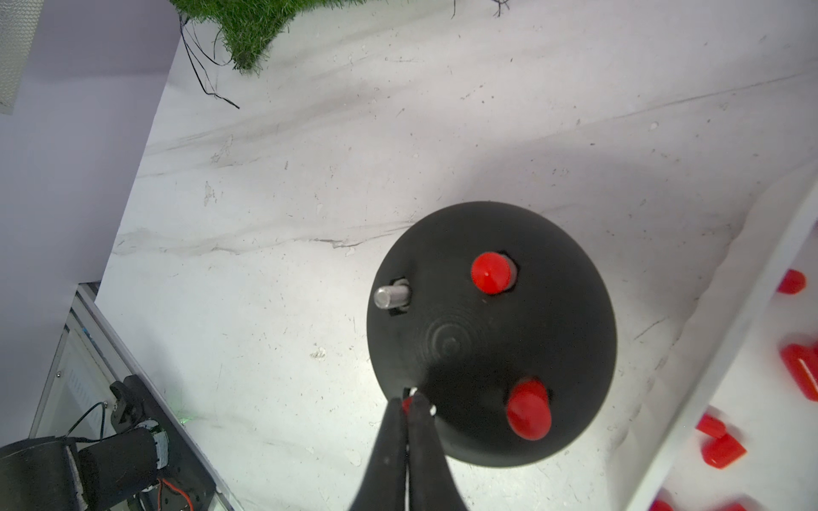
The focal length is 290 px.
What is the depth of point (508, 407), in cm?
8.6
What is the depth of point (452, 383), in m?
0.101
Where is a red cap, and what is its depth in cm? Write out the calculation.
Location: (526, 409)
Opposite edges: (506, 414), (548, 407)
Size in the image = sqrt((548 - 506)^2 + (414 - 407)^2) = 43 px
Physical size: about 1.2 cm
Distance = focal length * physical size / size in the image = 290 * 1.2 / 43 = 8.1 cm
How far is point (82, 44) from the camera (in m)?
0.373
